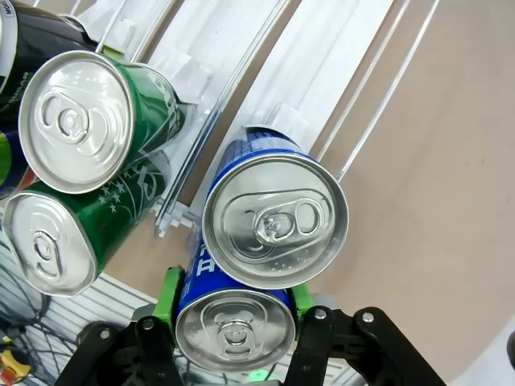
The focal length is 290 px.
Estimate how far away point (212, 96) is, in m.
0.21
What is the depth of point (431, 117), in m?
0.23
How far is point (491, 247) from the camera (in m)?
0.29
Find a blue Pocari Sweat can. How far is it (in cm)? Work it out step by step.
Pixel: (276, 217)
Opposite edges: (218, 171), (328, 266)
Apparent span = √((328 - 218)² + (266 - 171)²) = 145 px
Actual span ≈ 5.2 cm
Depth = focal length × actual span / apparent span = 290 × 5.2 / 145 = 10.4 cm
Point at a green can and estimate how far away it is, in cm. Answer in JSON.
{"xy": [97, 112], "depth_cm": 8.2}
